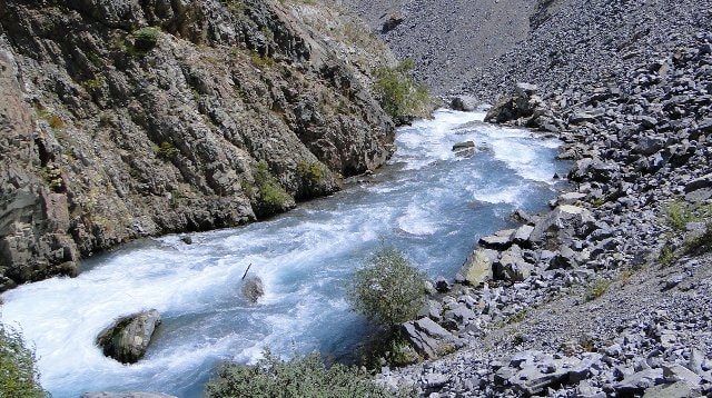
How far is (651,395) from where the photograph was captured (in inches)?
382

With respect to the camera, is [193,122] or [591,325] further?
[193,122]

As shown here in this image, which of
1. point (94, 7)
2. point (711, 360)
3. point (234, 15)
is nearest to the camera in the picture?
point (711, 360)

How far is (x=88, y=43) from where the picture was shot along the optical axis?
2631 centimetres

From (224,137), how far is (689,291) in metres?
19.7

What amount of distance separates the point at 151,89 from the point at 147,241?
21.6 feet

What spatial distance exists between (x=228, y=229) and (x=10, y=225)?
812 cm

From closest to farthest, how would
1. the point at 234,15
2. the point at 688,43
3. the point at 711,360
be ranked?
1. the point at 711,360
2. the point at 234,15
3. the point at 688,43

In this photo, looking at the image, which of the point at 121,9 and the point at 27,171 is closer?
the point at 27,171

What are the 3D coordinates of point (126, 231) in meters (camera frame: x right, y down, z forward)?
(-8.54, 1.22, 24.30)

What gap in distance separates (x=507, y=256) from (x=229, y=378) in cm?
1175

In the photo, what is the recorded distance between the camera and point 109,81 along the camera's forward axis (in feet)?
86.3

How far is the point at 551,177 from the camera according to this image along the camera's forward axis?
31.0 metres

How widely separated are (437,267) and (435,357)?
20.2 ft

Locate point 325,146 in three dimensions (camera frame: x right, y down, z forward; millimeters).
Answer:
(-1490, -2573, 31828)

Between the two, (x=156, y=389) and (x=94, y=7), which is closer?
(x=156, y=389)

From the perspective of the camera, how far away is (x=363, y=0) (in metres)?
77.8

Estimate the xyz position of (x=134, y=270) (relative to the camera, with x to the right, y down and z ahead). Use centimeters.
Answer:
(-751, 243, 2211)

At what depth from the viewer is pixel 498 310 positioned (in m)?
18.4

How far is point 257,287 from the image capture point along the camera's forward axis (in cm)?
2080

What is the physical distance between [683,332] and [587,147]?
76.1ft

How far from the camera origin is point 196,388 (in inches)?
631

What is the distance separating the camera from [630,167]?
28.4 metres
